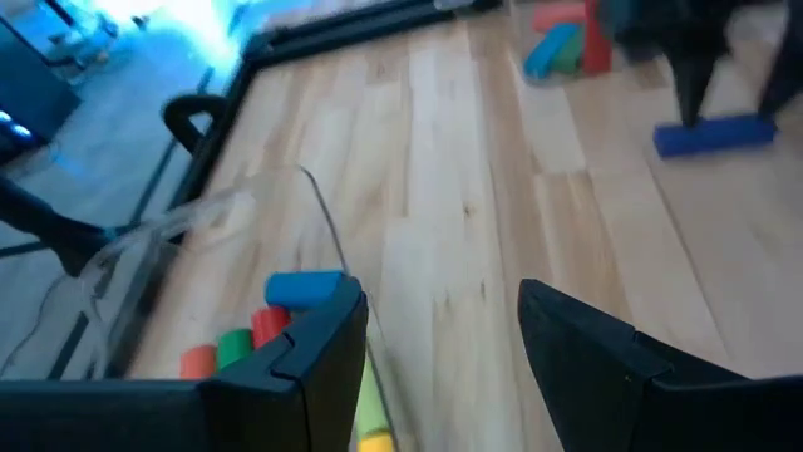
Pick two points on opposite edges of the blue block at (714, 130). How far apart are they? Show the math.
Physical span ≈ 2.3 cm
Edges: (713, 119), (717, 149)
Apparent span = √((717 - 713)² + (149 - 119)²) = 30 px
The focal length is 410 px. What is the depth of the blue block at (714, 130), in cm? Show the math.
Distance from the camera = focal length · physical span / apparent span = 410 · 2.3 / 30 = 31.4 cm
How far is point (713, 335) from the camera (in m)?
0.241
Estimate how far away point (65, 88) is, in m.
3.015
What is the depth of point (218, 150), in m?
0.507
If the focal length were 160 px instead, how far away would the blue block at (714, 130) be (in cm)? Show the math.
Distance from the camera = focal length · physical span / apparent span = 160 · 2.3 / 30 = 12.3 cm
